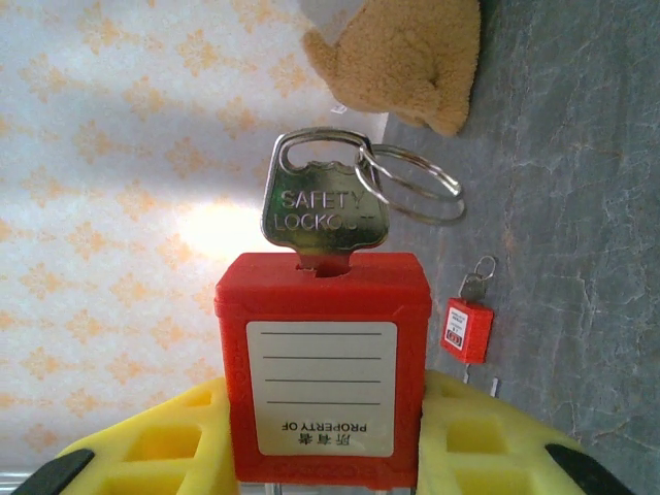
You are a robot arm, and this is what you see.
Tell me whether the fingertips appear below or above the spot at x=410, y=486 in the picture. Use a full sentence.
In the picture, the fingertips are above the spot at x=410, y=486.
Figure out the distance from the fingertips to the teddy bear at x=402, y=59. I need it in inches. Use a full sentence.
Measured from the fingertips, the teddy bear at x=402, y=59 is 13 in away.
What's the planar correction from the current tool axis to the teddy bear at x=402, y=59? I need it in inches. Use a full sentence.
The alignment correction needed for the teddy bear at x=402, y=59 in the tool frame is 2 in to the right and 3 in up.
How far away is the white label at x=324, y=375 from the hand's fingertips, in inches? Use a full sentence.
The gap between the jaw tips and the white label at x=324, y=375 is about 1 in.
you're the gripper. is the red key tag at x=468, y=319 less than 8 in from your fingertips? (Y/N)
N
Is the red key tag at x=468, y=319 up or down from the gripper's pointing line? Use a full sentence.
In gripper coordinates, pointing straight at the red key tag at x=468, y=319 requires the gripper to move down.
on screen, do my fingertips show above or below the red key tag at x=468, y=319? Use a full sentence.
In the picture, the fingertips are below the red key tag at x=468, y=319.
